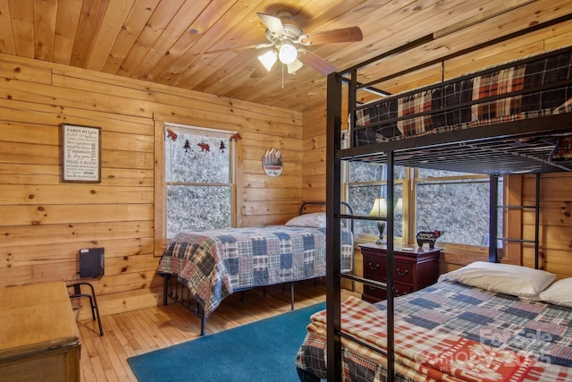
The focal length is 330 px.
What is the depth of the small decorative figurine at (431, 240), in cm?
321.8
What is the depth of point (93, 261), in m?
3.236
